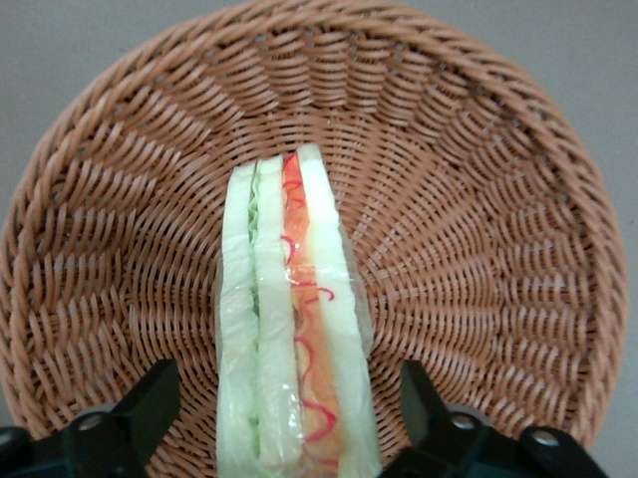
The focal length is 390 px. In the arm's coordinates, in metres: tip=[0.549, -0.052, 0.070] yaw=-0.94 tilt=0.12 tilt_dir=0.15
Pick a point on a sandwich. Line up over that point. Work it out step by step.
Sandwich: at (294, 330)
Where the gripper would land: (293, 367)
Error right in the image ≈ 0.002 m
Error up in the image ≈ 0.026 m
Image right, in the arm's axes = (cos(yaw), sin(yaw)) = (cos(-0.94), sin(-0.94)) = (0.590, -0.808)
Image up, in the arm's axes = (-sin(yaw), cos(yaw)) = (0.808, 0.590)
Move = error right × image right + error up × image up = 0.002 × (0.590, -0.808) + 0.026 × (0.808, 0.590) = (0.022, 0.014) m
Target = tip + move = (0.549, -0.052) + (0.022, 0.014) = (0.571, -0.038) m
Length of the move = √(0.022² + 0.014²) = 0.026 m
Lined up before moving (within 0.02 m)? 0.026 ≥ 0.02, so no
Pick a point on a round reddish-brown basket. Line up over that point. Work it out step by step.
Round reddish-brown basket: at (478, 240)
Where the gripper would land: (293, 367)
Error right in the image ≈ 0.106 m
Error up in the image ≈ 0.050 m
Image right, in the arm's axes = (cos(yaw), sin(yaw)) = (cos(-0.94), sin(-0.94)) = (0.590, -0.808)
Image up, in the arm's axes = (-sin(yaw), cos(yaw)) = (0.808, 0.590)
Move = error right × image right + error up × image up = 0.106 × (0.590, -0.808) + 0.050 × (0.808, 0.590) = (0.103, -0.056) m
Target = tip + move = (0.549, -0.052) + (0.103, -0.056) = (0.652, -0.108) m
Length of the move = √(0.103² + (-0.056)²) = 0.117 m
Lined up before moving (within 0.02 m)? 0.117 ≥ 0.02, so no
